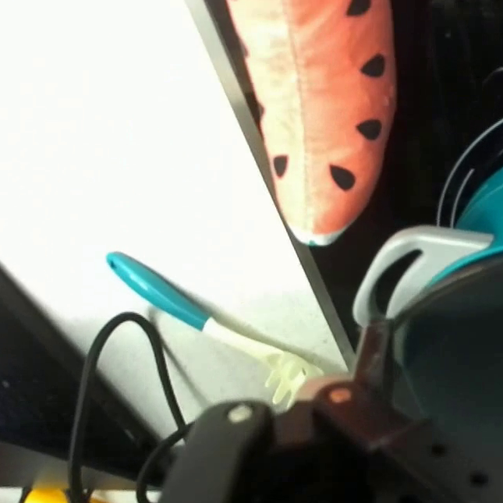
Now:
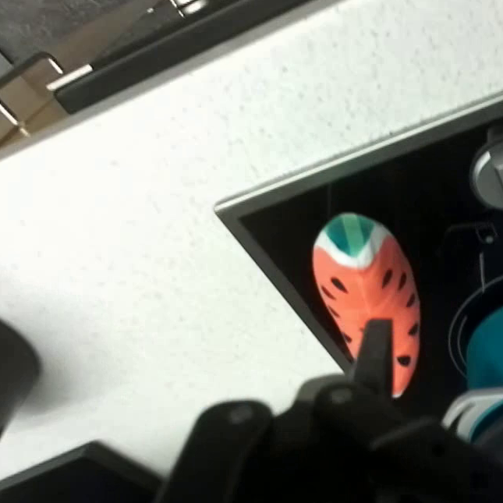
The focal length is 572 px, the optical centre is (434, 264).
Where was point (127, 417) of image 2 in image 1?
[18, 227]
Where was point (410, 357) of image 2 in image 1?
[357, 175]
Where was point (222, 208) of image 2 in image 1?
out of view
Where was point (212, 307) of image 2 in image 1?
[117, 61]
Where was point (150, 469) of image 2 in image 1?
[47, 316]
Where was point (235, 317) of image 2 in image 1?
[146, 88]
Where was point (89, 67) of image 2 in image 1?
out of view
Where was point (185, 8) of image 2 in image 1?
out of view
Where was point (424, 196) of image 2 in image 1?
out of view
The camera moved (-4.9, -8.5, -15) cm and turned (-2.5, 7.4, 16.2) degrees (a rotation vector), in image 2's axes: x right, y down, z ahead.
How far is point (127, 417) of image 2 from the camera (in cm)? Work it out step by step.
Match in image 1: (18, 227)
Lens distortion: small
Without the rotation = (18, 227) rotated by (2.5, -7.4, -16.2) degrees = (-103, 339)
Shift in x = -103 - 127 = -230 px
Pixels from centre = -103 - 434 = -537 px
Depth = (focal length · move right - pixels from centre · move ahead) / shift = (572 · (-4.9) - (-537) · (-15)) / (-230) = (-2802.8 - 8055) / (-230) = -10857.8 / (-230) = 47.2 cm
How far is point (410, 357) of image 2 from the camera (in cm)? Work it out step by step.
Match in image 1: (357, 175)
Lens distortion: small
Without the rotation = (357, 175) rotated by (2.5, -7.4, -16.2) degrees = (254, 183)
Shift in y = 183 - 357 = -174 px
Pixels from centre = 183 - 264 = -81 px
Depth = (focal length · move down - pixels from centre · move ahead) / shift = (572 · (-8.5) - (-81) · (-15)) / (-174) = (-4862 - 1215) / (-174) = -6077 / (-174) = 34.9 cm
